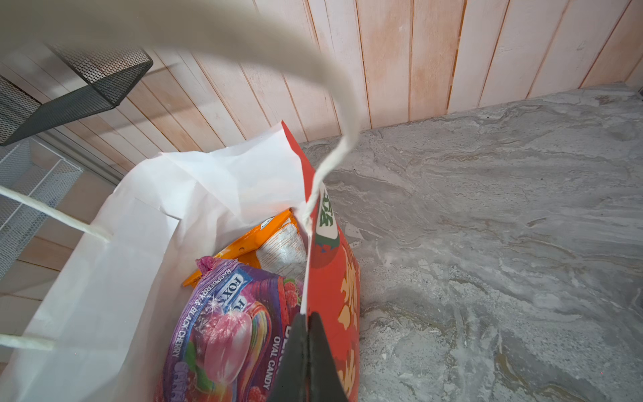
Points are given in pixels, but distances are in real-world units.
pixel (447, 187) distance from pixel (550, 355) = 8.2 inches
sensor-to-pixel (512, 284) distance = 10.5 inches
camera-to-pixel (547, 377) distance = 8.8 inches
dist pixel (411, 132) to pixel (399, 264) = 9.7 inches
